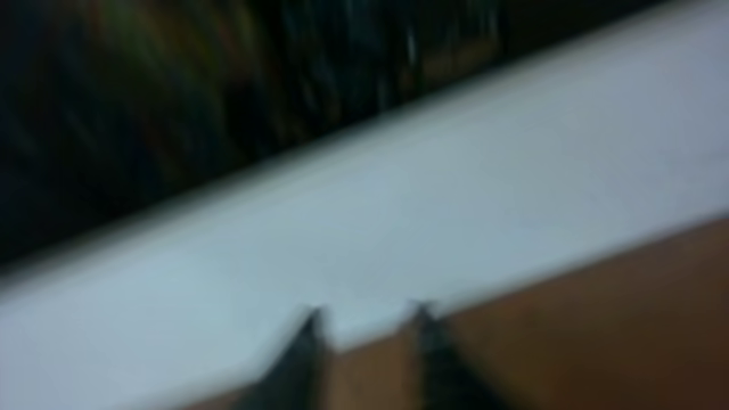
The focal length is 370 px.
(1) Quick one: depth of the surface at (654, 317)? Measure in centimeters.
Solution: approximately 57.2 cm
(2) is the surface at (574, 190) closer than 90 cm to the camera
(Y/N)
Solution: Y
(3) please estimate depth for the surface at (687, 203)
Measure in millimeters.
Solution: approximately 651 mm
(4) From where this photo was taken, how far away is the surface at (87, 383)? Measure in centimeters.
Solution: approximately 76.1 cm
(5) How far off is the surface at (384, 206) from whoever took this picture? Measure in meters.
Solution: approximately 0.631 m
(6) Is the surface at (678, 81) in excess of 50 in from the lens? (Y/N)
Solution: N
